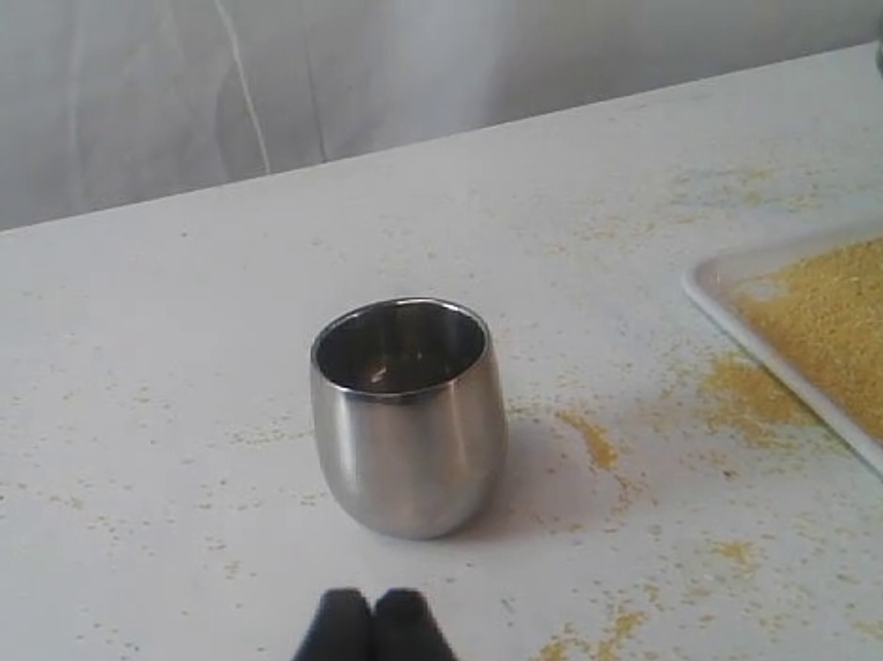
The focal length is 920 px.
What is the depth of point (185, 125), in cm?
72.2
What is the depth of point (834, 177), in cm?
56.5
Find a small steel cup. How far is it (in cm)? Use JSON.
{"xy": [405, 375], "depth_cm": 36.7}
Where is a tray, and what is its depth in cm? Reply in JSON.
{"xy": [714, 277], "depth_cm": 48.5}
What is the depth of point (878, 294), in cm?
45.2
